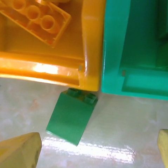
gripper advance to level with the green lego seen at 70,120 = 0.9 inches
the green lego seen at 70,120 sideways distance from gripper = left by 0.9 inches
